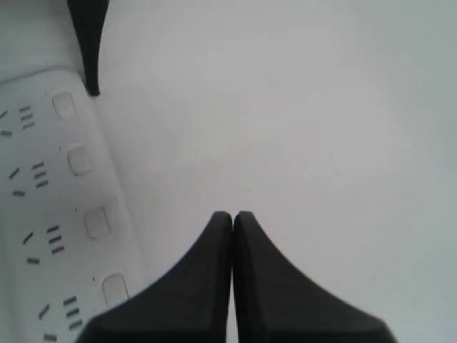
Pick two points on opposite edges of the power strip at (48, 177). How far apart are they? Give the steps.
Real size ~ 16.7 cm
Opposite edges: (26, 78), (82, 325)
Size in the image = sqrt((82 - 26)**2 + (325 - 78)**2) = 253 px
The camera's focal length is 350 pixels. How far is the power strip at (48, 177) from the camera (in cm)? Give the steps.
Depth = focal length * real size / size in the image = 350 * 16.7 / 253 = 23.1 cm
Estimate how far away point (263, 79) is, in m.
0.296
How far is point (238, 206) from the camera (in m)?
0.256
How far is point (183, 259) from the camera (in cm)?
8.4
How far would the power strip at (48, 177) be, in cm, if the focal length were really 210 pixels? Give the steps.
Depth = focal length * real size / size in the image = 210 * 16.7 / 253 = 13.9 cm
